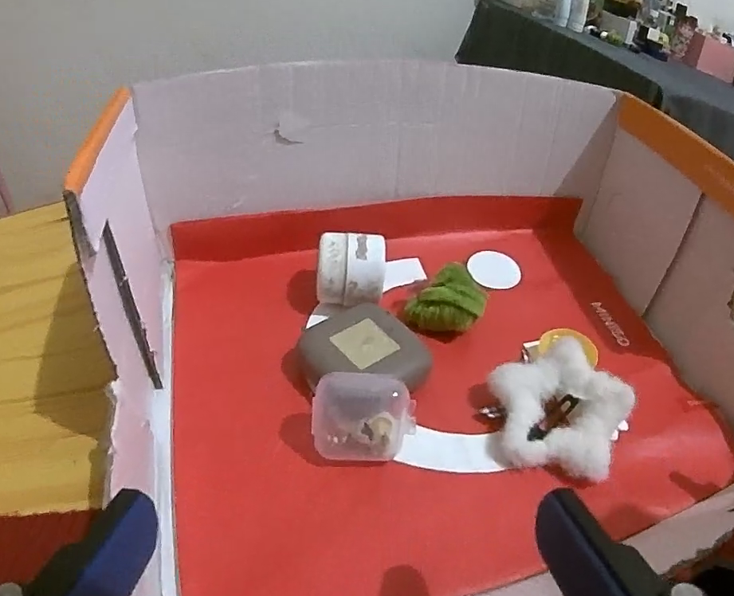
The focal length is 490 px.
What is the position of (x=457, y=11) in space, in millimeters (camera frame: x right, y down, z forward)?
(251, -786, 1153)

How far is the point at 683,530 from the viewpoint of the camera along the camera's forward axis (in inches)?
5.27

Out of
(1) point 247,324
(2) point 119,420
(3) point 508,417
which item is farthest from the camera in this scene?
(1) point 247,324

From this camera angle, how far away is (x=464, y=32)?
1199 millimetres

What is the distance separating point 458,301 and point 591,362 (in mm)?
70

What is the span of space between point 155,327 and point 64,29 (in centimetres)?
113.0

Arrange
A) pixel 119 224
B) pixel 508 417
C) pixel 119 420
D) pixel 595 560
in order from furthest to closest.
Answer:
pixel 508 417 > pixel 119 224 > pixel 119 420 > pixel 595 560

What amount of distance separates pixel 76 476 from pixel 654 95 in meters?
0.901

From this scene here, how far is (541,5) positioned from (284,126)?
1117 millimetres

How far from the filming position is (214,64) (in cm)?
107.5

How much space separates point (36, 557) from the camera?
0.137 metres

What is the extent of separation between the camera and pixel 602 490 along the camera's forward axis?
173mm

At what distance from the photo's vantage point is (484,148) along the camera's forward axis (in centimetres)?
26.7

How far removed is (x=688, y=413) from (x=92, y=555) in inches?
9.84

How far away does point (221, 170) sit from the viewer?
235mm

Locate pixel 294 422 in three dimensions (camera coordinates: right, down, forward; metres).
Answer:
(-0.030, 0.051, 0.193)

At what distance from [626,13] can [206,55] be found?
1068 millimetres

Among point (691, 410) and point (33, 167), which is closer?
point (691, 410)

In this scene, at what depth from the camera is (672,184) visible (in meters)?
0.229

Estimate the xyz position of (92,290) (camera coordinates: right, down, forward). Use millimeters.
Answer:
(-83, -4, 132)

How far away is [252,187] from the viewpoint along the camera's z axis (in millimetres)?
247

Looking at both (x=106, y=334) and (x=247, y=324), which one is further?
(x=247, y=324)

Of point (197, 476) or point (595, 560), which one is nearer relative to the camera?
point (595, 560)
